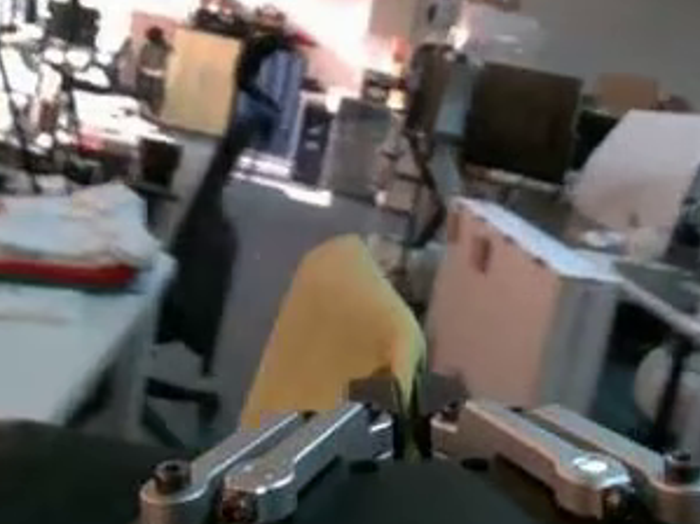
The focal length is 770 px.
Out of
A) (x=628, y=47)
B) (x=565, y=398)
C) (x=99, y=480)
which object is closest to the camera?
(x=99, y=480)

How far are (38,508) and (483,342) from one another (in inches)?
45.36

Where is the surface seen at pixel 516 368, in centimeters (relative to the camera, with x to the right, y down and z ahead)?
(30.5, 19.3, 141.6)

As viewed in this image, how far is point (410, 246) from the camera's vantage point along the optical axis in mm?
4172

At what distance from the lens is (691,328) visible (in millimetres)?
1483

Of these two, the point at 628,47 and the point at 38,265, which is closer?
the point at 38,265

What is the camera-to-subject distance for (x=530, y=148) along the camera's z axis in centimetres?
228.2

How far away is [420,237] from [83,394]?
3511 mm

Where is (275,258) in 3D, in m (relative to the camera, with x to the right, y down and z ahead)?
(-0.416, -0.026, 4.340)

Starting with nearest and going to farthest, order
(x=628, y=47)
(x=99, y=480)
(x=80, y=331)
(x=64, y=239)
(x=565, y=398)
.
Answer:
(x=99, y=480)
(x=80, y=331)
(x=64, y=239)
(x=565, y=398)
(x=628, y=47)

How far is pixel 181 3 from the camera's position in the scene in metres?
7.353

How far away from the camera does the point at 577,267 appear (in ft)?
4.401

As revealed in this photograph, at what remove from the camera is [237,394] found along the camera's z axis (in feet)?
8.699

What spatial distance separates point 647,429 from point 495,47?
15.999 feet

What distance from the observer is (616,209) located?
8.935 ft

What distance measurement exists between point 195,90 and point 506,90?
19.402ft

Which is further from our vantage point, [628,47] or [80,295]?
[628,47]

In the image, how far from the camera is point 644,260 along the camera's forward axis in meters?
2.014

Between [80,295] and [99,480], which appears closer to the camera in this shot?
[99,480]

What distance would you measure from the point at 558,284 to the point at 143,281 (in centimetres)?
67.3

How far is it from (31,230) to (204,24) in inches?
270.28

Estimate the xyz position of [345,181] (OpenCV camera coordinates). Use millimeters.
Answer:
(-35, -686, 6460)

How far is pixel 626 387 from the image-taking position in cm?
347.3
